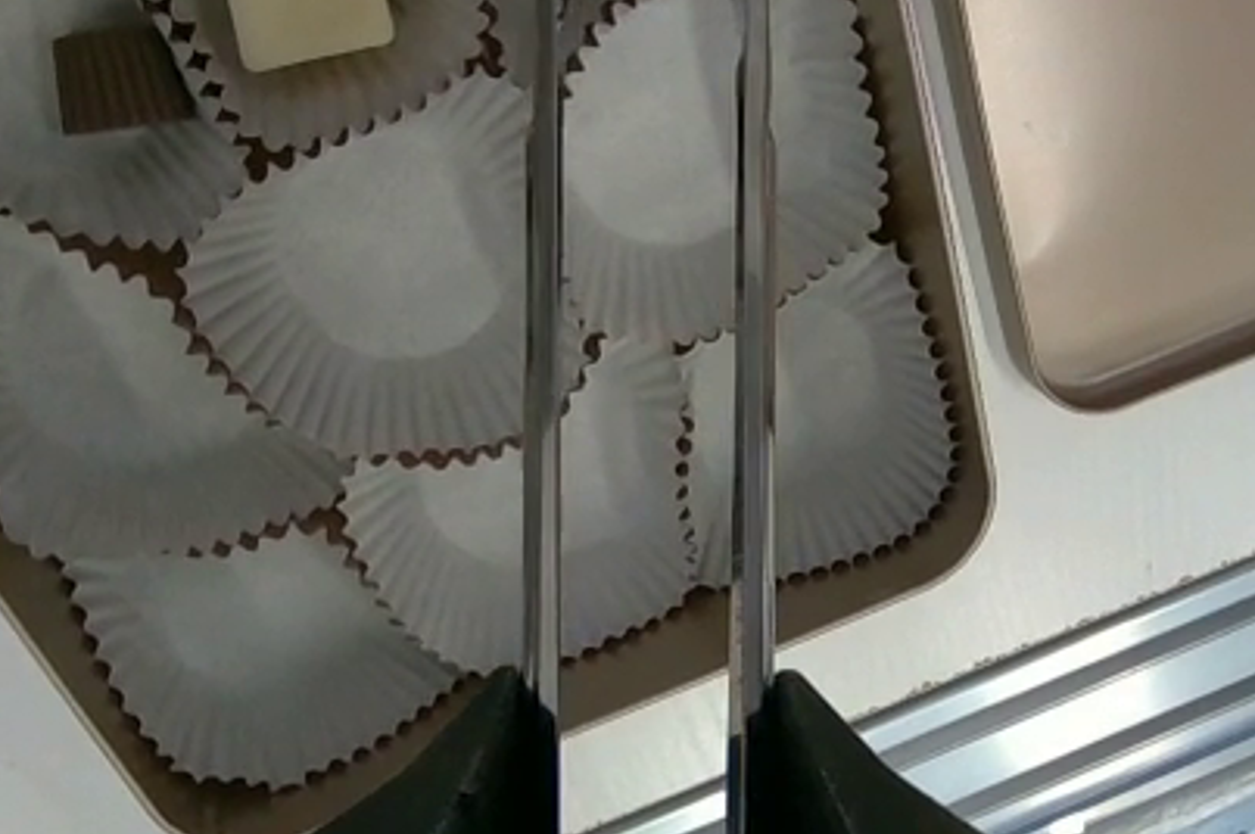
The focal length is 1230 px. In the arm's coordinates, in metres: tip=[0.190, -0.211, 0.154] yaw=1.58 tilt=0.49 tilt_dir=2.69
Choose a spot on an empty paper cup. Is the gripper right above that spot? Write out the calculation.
Empty paper cup: pixel (820, 110)
Going straight down, the gripper lands at: (517, 402)
Offset right in the image ≈ 0.064 m
Offset up in the image ≈ 0.055 m
Image right, in the arm's axes = (cos(yaw), sin(yaw)) = (cos(1.58), sin(1.58)) = (-0.009, 1.000)
Image up, in the arm's axes = (-sin(yaw), cos(yaw)) = (-1.000, -0.009)
Move = offset right · image right + offset up · image up = 0.064 · (-0.009, 1.000) + 0.055 · (-1.000, -0.009) = (-0.056, 0.064) m
Goal = tip + move = (0.190, -0.211) + (-0.056, 0.064) = (0.134, -0.147) m
Length of the move = √((-0.056)² + 0.064²) = 0.085 m
Lined up (within 0.02 m)? 0.085 ≥ 0.02, so no
